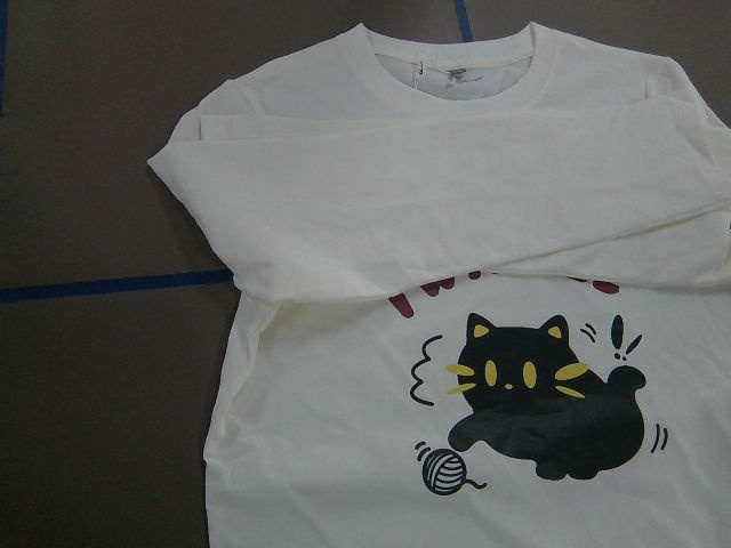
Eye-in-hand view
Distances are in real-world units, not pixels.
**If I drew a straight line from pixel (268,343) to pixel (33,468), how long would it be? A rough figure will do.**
Approx. 17 cm.

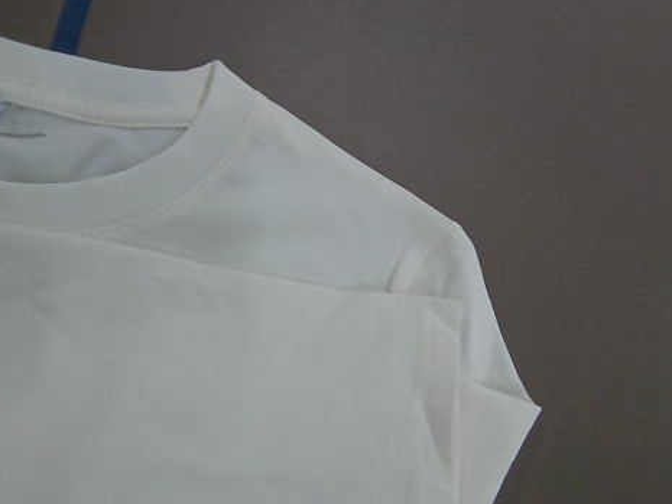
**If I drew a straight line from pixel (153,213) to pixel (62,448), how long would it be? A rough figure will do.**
Approx. 10 cm.

